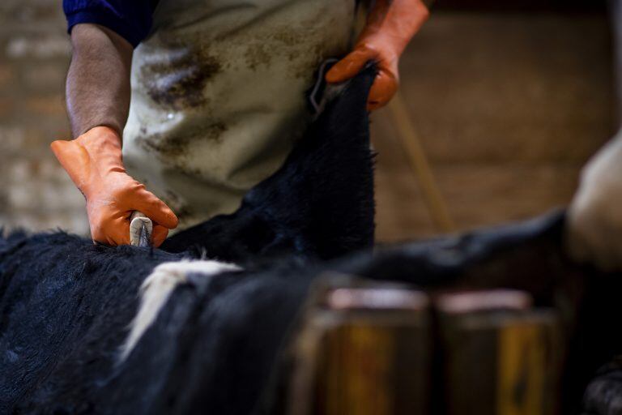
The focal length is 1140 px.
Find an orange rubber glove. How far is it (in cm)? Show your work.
Location: (110, 188)
Edge pixels: (74, 139), (155, 245)
Apparent span = sqrt((155 - 74)^2 + (245 - 139)^2) = 133 px
True span: about 19.0 cm
Depth = focal length * true span / apparent span = 1140 * 19.0 / 133 = 162.9 cm
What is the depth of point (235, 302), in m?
1.16
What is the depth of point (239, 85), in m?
1.90
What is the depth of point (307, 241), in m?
1.80
